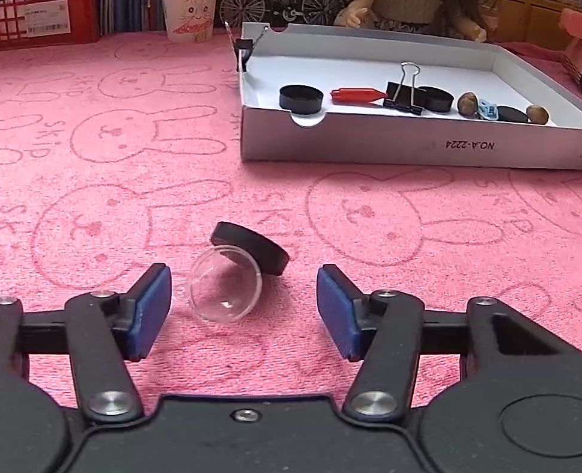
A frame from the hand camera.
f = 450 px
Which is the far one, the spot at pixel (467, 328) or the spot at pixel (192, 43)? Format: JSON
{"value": "spot at pixel (192, 43)"}
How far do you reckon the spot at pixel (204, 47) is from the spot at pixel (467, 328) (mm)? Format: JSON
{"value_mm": 449}
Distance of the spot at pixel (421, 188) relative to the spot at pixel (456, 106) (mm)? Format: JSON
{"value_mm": 153}
